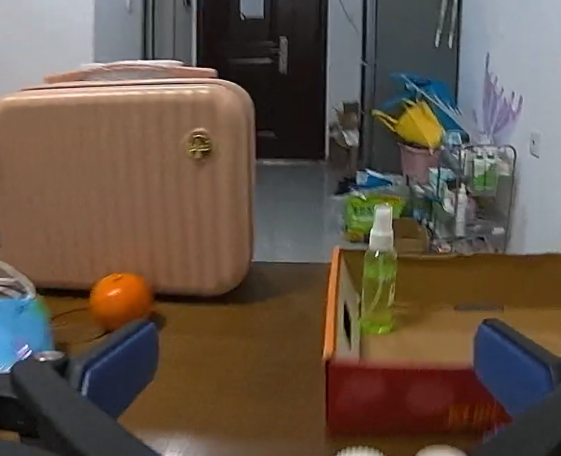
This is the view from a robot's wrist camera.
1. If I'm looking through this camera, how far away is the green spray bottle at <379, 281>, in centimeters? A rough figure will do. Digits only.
52
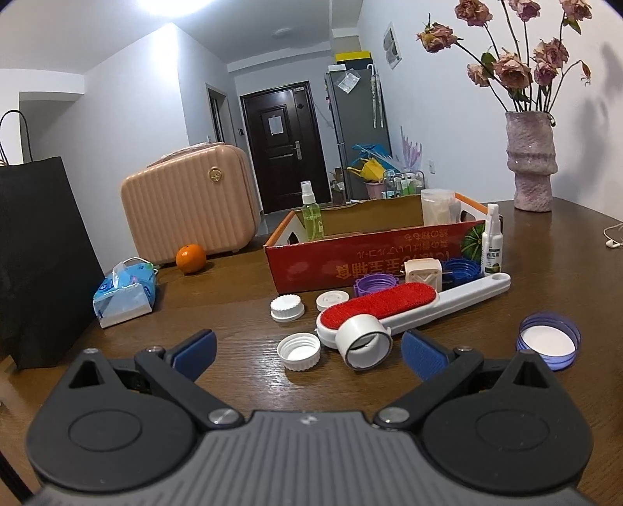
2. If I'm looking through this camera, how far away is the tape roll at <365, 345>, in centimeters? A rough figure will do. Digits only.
23
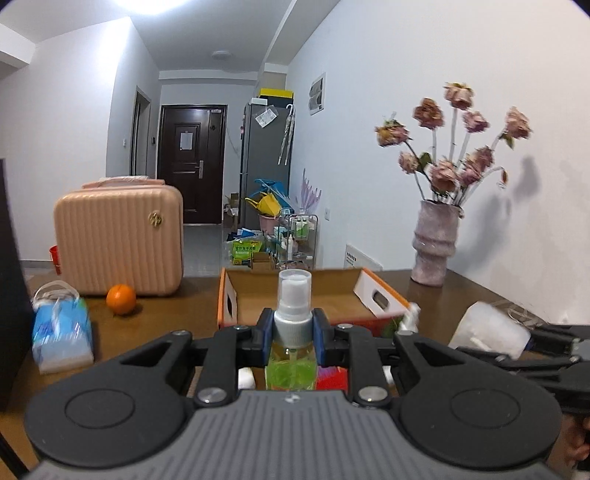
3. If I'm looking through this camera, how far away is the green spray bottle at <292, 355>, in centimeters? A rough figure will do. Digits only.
13
